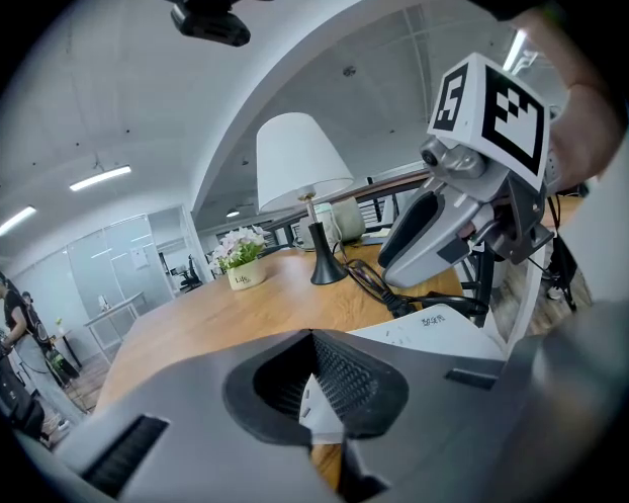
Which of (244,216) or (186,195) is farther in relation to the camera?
(244,216)

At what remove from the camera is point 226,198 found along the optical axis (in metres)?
4.87

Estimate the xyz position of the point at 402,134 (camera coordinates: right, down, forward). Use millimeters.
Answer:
(2469, -3317, 3324)

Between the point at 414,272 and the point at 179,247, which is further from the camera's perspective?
the point at 179,247

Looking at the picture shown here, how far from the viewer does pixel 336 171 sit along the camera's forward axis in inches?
9.47

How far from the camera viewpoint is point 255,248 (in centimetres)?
49.9

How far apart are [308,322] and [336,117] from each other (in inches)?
148.01

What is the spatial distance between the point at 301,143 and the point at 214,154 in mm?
2250

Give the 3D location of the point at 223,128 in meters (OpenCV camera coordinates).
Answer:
(-1.053, -1.443, 1.349)

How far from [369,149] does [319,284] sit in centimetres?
529.3

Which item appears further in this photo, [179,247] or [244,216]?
[244,216]

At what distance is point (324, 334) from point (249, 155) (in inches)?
166.40

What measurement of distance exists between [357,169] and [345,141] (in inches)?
76.63

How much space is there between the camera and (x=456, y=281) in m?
0.18

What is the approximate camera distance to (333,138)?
3.33 m

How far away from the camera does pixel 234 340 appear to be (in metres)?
0.21

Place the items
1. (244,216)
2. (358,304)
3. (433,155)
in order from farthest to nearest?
(244,216)
(358,304)
(433,155)

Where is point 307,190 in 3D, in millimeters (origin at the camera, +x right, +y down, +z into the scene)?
(-14, -132, 319)

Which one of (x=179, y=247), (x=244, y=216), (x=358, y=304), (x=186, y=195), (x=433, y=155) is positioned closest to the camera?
(x=433, y=155)

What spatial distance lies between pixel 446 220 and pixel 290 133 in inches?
11.06

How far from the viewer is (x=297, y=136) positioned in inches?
9.39

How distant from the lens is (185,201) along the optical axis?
3150 mm

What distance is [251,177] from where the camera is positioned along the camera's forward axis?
4341 millimetres
